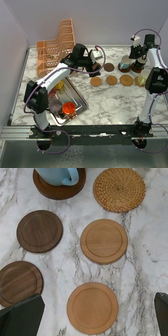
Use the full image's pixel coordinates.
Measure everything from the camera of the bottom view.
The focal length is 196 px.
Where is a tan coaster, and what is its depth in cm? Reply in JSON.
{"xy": [92, 307], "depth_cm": 34.1}
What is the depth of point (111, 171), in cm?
40.9
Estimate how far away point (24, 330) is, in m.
0.115
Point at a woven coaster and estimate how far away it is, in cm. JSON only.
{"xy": [119, 189], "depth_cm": 39.8}
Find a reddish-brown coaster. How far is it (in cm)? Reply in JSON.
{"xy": [18, 282], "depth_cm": 35.2}
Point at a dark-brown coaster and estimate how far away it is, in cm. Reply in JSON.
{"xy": [40, 231], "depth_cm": 37.5}
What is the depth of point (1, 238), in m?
0.379
